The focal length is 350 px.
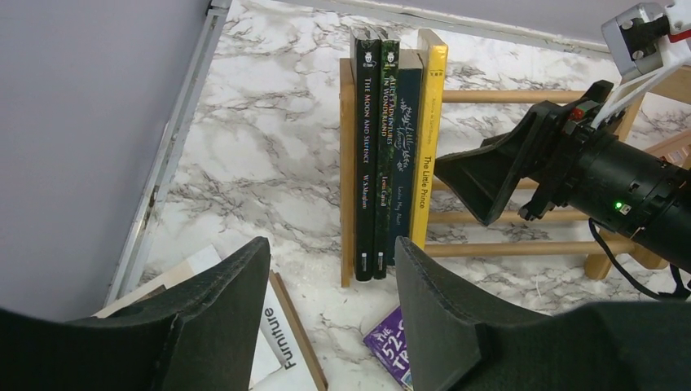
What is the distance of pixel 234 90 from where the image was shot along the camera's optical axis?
54.6cm

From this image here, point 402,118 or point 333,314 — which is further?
point 333,314

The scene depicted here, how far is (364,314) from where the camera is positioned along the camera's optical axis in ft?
1.521

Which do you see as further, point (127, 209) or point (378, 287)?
point (127, 209)

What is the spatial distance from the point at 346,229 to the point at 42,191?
0.322 m

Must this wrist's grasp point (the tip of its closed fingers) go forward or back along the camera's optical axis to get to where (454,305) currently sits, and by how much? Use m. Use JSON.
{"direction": "back", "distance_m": 0.072}

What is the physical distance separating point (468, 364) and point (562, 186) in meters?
0.239

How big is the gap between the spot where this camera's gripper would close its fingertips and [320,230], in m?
0.345

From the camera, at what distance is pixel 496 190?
0.911 feet

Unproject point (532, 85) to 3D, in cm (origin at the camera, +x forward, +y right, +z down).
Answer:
(56.8, 29.8, -18.6)

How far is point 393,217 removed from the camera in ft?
1.034

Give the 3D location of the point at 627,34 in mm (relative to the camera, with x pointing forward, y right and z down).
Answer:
(212, 170, -100)

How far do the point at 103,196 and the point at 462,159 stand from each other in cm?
44.8

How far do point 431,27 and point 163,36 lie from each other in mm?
428

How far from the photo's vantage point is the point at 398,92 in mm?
264

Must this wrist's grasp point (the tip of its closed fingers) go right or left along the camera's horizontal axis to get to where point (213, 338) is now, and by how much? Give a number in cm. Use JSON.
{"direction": "left", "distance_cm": 2.5}

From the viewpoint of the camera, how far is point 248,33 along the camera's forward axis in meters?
0.576

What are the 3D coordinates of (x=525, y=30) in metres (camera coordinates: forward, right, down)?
(0.597, 0.303, -0.289)

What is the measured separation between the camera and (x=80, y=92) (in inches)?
15.42

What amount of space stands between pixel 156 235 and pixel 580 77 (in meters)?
0.701

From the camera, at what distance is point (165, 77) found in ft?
1.786

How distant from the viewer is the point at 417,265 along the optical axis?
0.351 feet

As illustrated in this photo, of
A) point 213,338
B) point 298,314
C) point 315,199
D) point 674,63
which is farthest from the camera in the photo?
point 315,199

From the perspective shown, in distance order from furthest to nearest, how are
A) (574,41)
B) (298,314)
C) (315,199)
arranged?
(574,41), (315,199), (298,314)

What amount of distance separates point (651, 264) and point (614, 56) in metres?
0.286

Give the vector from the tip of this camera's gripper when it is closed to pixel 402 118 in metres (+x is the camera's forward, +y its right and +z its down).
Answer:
(0.125, 0.049, -0.082)
